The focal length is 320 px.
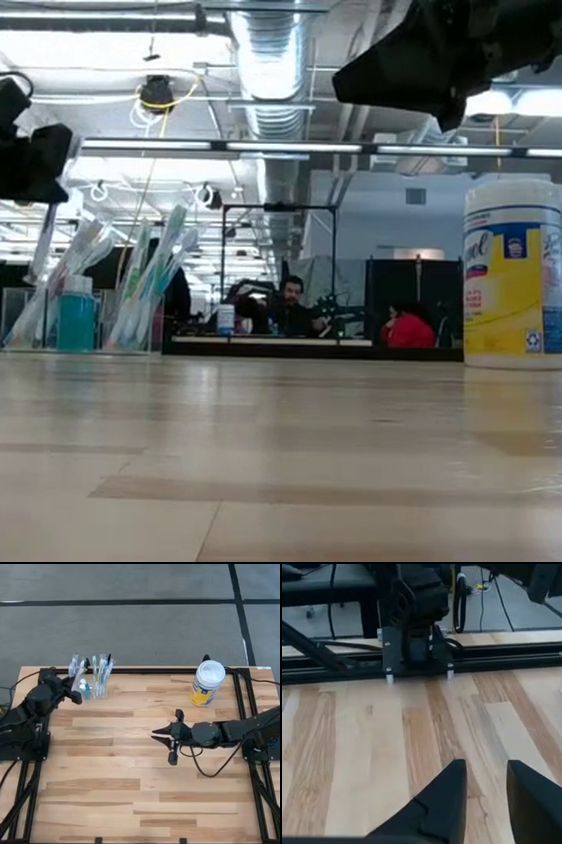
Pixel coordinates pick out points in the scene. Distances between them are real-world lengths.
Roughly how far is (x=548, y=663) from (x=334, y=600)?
1.972 ft

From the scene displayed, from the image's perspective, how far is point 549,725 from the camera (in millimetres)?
457

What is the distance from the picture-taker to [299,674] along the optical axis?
573 mm

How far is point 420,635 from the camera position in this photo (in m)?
0.56

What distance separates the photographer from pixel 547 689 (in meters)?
0.54

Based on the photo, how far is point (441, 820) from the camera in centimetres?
6.4

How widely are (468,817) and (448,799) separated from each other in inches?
11.08

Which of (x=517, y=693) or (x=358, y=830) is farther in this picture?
(x=517, y=693)

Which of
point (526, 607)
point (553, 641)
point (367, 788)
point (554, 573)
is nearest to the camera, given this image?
point (554, 573)

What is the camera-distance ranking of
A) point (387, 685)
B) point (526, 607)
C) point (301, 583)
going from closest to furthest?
point (387, 685) → point (301, 583) → point (526, 607)

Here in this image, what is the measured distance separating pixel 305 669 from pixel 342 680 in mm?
67

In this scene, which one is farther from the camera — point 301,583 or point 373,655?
point 301,583

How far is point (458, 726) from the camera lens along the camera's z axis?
1.520 feet

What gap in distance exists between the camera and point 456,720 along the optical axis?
1.558ft

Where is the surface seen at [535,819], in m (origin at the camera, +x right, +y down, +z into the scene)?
(0.027, 0.027, 0.072)

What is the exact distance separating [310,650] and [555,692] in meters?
0.42

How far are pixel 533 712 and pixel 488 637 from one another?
0.29m

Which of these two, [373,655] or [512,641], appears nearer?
[373,655]

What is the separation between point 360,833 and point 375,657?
1.211 ft

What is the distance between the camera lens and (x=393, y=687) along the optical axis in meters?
0.56

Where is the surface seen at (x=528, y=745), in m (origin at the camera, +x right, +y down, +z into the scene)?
(0.146, 0.057, 0.424)

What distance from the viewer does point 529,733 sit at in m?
0.44

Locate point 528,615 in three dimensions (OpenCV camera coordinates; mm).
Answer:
(1158, -962, 3401)
